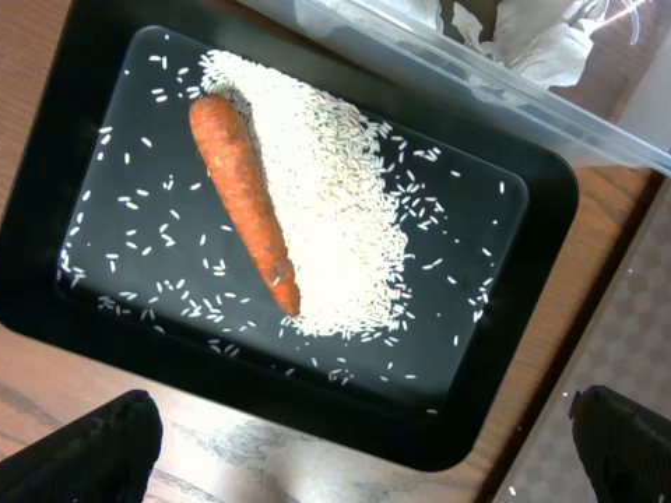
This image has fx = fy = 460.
To line up with the carrot at (x=217, y=125), the gripper must shift left.
The gripper's vertical error to the carrot at (x=217, y=125), expressed in its own frame, is 0.028 metres up.
Along the tool axis, the carrot at (x=217, y=125) sits beyond the tool tip by 0.170 metres.
